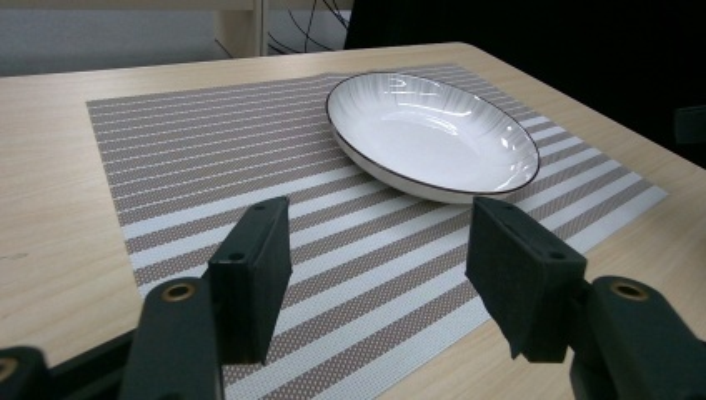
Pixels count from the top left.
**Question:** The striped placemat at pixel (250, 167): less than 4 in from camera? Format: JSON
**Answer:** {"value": false}

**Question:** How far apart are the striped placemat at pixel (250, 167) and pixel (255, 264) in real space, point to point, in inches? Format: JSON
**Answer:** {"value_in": 8.3}

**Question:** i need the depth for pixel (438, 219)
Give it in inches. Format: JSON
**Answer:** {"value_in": 10.5}

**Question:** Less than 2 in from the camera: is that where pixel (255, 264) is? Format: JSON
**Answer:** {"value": false}

